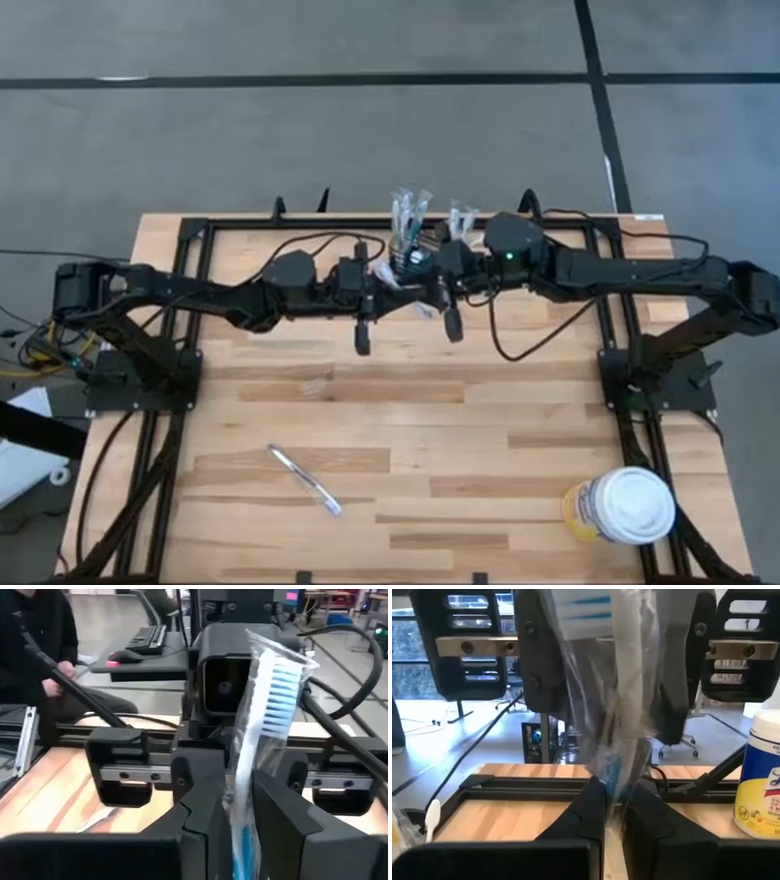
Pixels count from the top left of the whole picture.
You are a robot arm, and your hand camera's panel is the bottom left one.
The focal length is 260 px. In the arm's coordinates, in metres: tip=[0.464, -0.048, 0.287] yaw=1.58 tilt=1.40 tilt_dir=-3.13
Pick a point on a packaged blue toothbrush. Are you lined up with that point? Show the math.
Packaged blue toothbrush: pixel (264, 727)
Spot straight below the gripper: (237, 779)
Gap right in the image ≈ 0.012 m
Gap up in the image ≈ 0.015 m
Image right, in the arm's axes = (cos(yaw), sin(yaw)) = (cos(1.58), sin(1.58)) = (-0.009, 1.000)
Image up, in the arm's axes = (-sin(yaw), cos(yaw)) = (-1.000, -0.009)
Move = gap right · image right + gap up · image up = 0.012 · (-0.009, 1.000) + 0.015 · (-1.000, -0.009) = (-0.015, 0.012) m
Goal = tip + move = (0.464, -0.048) + (-0.015, 0.012) = (0.449, -0.036) m
Length of the move = √((-0.015)² + 0.012²) = 0.019 m
Lined up (within 0.02 m)? 0.019 < 0.02, so yes
